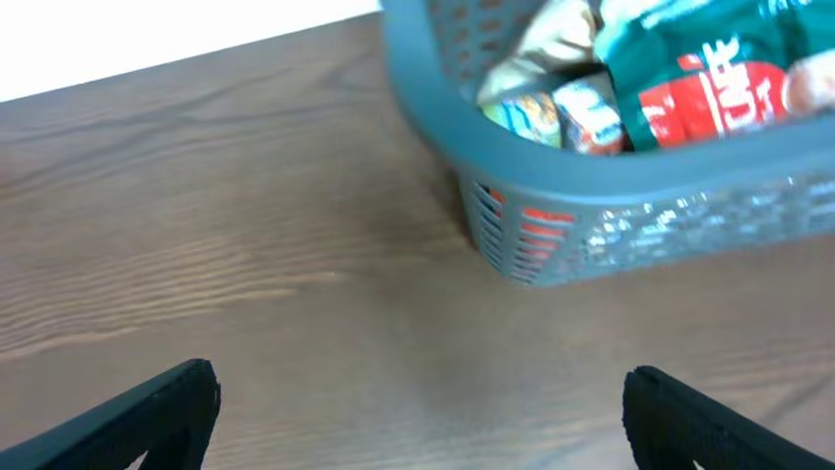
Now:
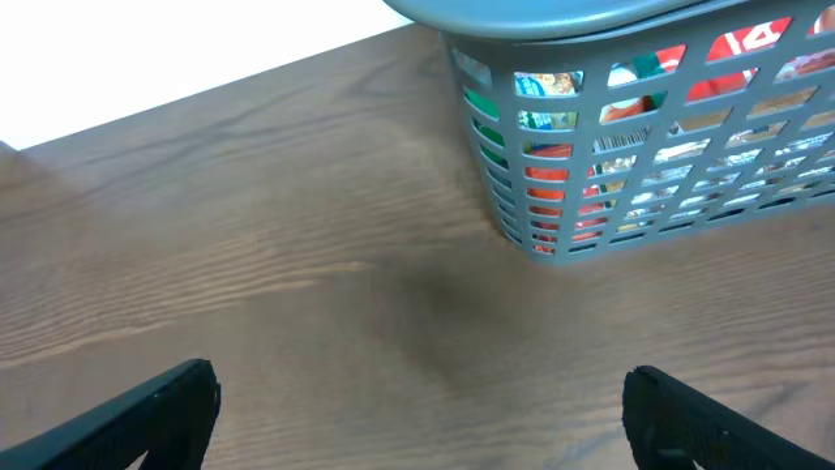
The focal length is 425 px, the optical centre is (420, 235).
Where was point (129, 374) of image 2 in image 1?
[96, 382]
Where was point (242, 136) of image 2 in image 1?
[206, 123]
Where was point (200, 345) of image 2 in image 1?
[172, 352]
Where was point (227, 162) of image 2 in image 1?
[191, 152]
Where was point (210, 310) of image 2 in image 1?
[181, 316]
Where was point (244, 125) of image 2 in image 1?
[208, 111]
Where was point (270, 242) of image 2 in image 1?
[243, 246]
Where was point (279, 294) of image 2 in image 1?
[255, 303]
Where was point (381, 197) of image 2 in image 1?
[359, 204]
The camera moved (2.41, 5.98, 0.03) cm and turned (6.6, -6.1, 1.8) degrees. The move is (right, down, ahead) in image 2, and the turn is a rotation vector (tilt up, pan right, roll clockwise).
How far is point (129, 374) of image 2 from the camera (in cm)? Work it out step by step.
In image 1: (96, 382)
Lens distortion: small
Corrected for the turn = (96, 382) rotated by (-6.6, 6.1, -1.8) degrees = (155, 436)
Shift in y = 436 - 374 = 62 px
Pixels from centre = 436 - 235 = 201 px
Depth = (focal length * move down - pixels from centre * move ahead) / shift = (425 * 5.98 - 201 * 0.03) / 62 = (2541.5 - 6.03) / 62 = 2535.47 / 62 = 40.9 cm
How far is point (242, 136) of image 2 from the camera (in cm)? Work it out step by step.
In image 1: (206, 123)
Lens distortion: small
Corrected for the turn = (206, 123) rotated by (-6.6, 6.1, -1.8) degrees = (262, 183)
Shift in y = 183 - 136 = 47 px
Pixels from centre = 183 - 235 = -52 px
Depth = (focal length * move down - pixels from centre * move ahead) / shift = (425 * 5.98 - (-52) * 0.03) / 47 = (2541.5 - (-1.56)) / 47 = 2543.06 / 47 = 54.1 cm
